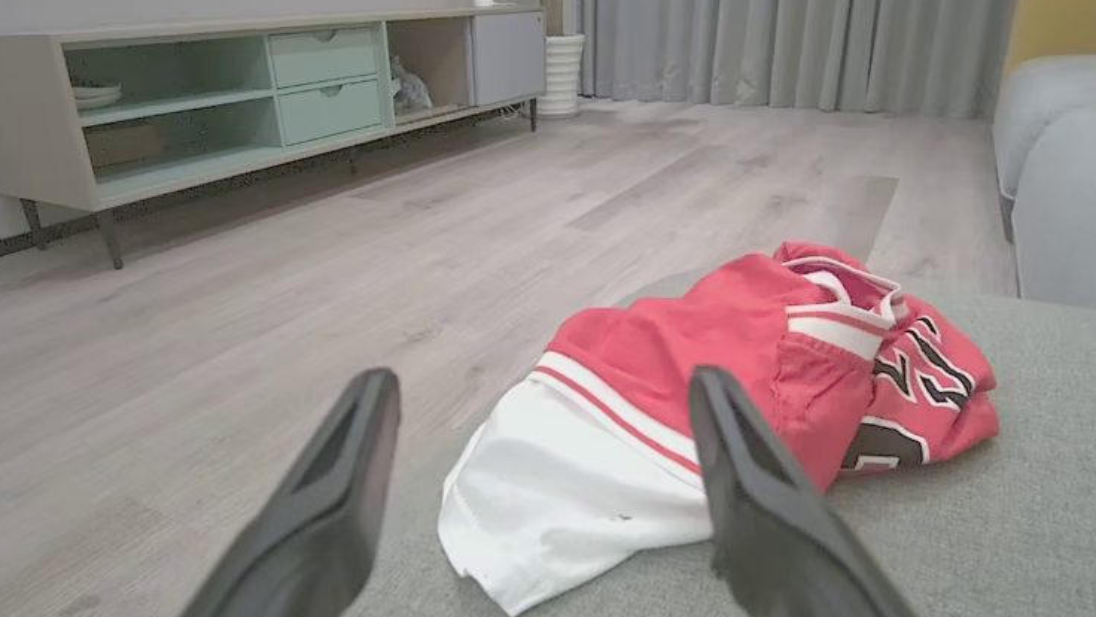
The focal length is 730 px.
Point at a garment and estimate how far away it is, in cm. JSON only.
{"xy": [572, 489], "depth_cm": 28.7}
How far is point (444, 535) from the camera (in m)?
0.293
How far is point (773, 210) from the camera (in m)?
2.001
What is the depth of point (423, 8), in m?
2.868
